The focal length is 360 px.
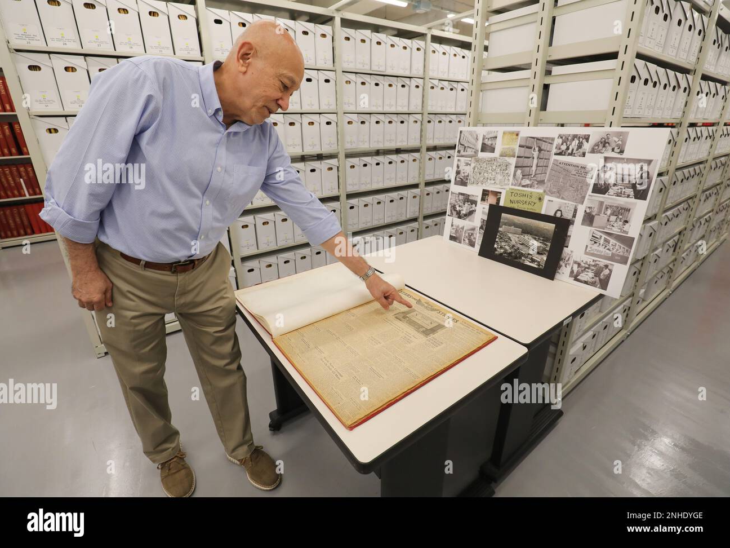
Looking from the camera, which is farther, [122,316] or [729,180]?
[729,180]

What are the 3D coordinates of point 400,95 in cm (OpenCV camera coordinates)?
(30, -150, 303)

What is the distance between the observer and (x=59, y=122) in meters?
1.85

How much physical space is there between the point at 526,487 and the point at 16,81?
2919 mm

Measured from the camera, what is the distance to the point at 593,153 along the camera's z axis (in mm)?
1234

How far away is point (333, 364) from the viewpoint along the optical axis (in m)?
0.88

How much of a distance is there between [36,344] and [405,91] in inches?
129

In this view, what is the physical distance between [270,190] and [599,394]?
1.93 m

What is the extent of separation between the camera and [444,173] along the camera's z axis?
12.1 ft

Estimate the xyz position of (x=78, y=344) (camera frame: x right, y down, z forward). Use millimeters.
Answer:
(-1890, 461, 2374)

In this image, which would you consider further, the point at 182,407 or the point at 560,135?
the point at 182,407

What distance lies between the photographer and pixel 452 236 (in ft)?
5.65

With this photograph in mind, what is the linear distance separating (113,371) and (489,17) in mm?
2715

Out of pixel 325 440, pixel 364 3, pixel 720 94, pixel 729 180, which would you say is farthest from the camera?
pixel 364 3

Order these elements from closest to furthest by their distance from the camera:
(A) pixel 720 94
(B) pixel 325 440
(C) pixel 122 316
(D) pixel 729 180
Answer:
(C) pixel 122 316 < (B) pixel 325 440 < (A) pixel 720 94 < (D) pixel 729 180

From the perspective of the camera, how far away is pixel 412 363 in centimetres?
88

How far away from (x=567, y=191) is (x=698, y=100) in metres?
1.56

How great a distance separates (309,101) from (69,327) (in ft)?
7.73

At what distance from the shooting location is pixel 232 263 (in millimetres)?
2668

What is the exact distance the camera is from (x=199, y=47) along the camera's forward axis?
2.11m

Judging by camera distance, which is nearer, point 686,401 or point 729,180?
point 686,401

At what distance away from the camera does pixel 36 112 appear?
1.80 meters

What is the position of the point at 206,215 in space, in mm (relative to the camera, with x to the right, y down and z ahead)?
(-445, -165, 1011)
